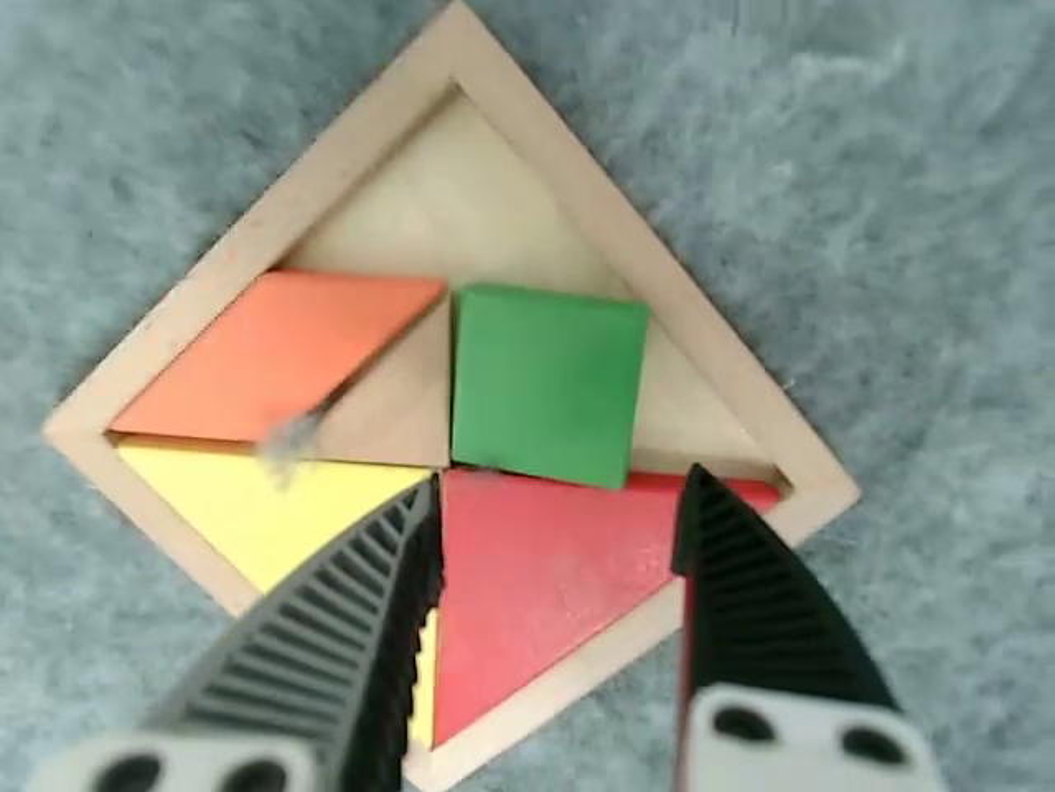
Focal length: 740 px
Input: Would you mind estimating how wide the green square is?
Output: 0.036 m
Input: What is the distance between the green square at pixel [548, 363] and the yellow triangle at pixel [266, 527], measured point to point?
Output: 0.071 m
